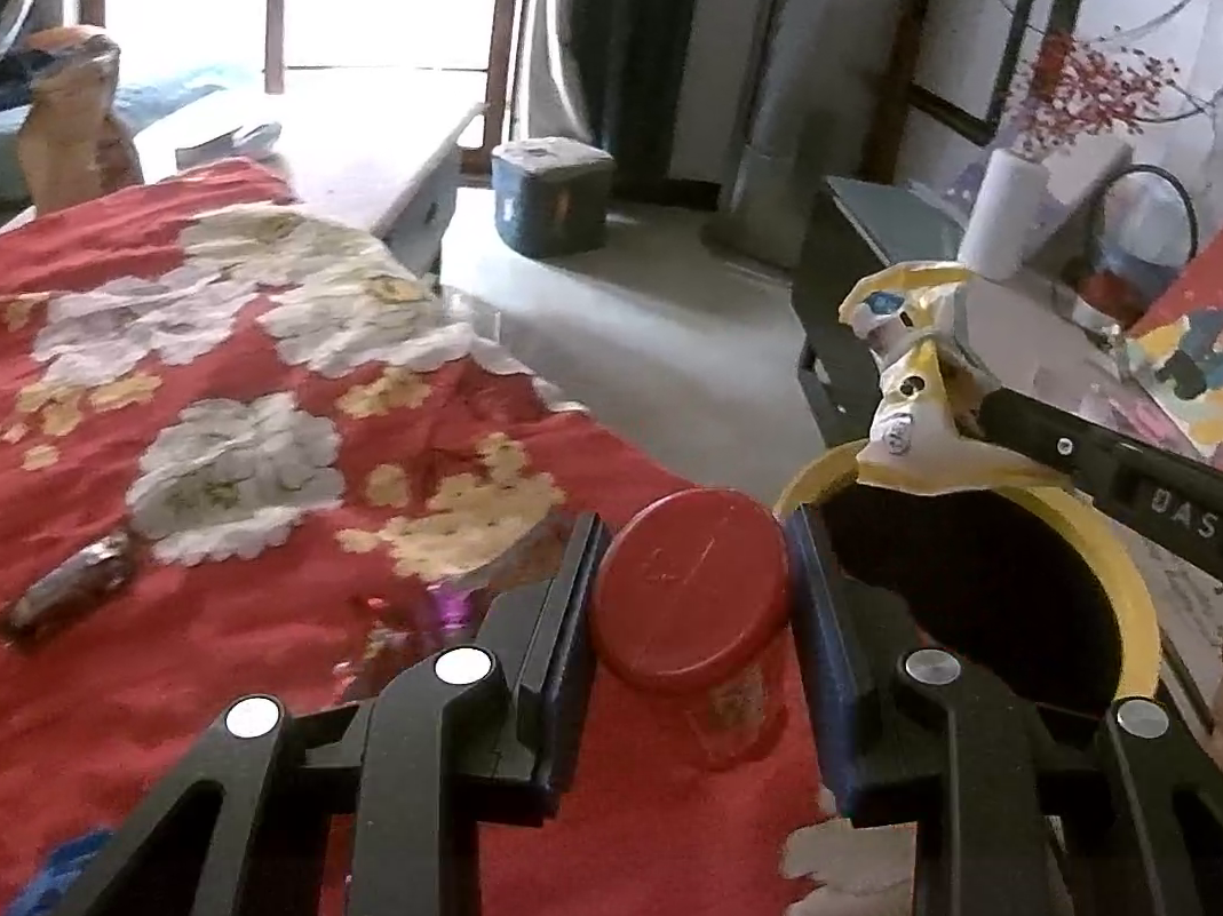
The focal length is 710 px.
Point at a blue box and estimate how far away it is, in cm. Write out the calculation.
Location: (554, 197)
Edge pixels: (494, 198), (609, 198)
Apparent size = 609 - 494 = 115 px
True size ≈ 30.3 cm
Distance from the camera = focal length * true size / apparent size = 710 * 30.3 / 115 = 187.1 cm
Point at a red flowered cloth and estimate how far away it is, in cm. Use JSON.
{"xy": [204, 680], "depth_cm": 19.1}
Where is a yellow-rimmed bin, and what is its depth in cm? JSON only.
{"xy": [1137, 614], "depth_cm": 37.9}
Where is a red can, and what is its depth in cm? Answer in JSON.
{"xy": [693, 614], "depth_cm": 9.1}
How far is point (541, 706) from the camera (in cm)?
7.0
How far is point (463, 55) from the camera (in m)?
2.089
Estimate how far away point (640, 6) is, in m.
1.739
